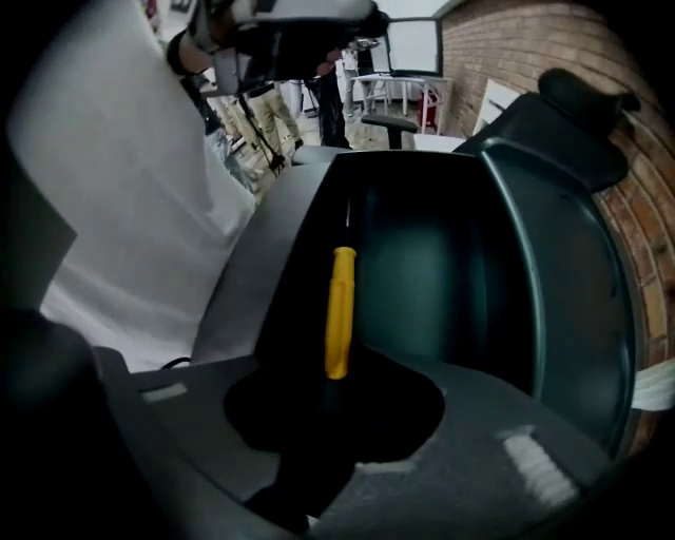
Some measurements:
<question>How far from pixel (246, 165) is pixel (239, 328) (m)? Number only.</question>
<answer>2.738</answer>
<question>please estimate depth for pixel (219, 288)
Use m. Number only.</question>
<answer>0.158</answer>
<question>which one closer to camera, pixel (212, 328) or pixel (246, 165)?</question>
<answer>pixel (212, 328)</answer>
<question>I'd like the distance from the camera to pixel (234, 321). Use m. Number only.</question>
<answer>0.137</answer>
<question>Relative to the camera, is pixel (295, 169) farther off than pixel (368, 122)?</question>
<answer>no</answer>
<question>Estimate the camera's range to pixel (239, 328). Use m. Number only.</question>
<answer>0.132</answer>
